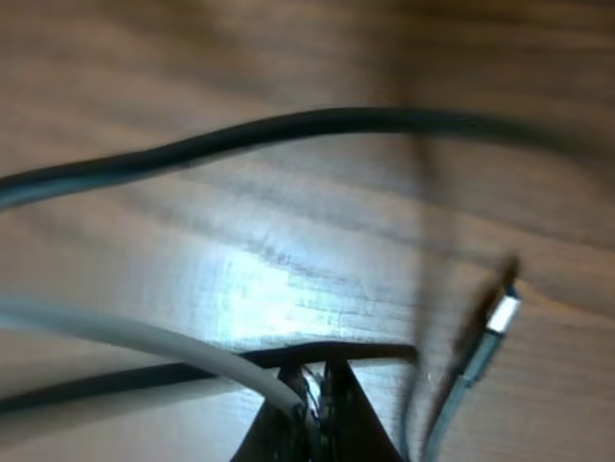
Need depth of the surface at (228,391) from the camera. Give it in cm.
17.8 centimeters
Distance, the surface at (345,351) to the surface at (9,72), in cm?
14.2 centimeters
Tell me: the surface at (544,85) or the surface at (345,351), which is nearer the camera?
the surface at (544,85)
Estimate the distance between the camera and the surface at (260,122). Give it in cm.
14.2 centimeters
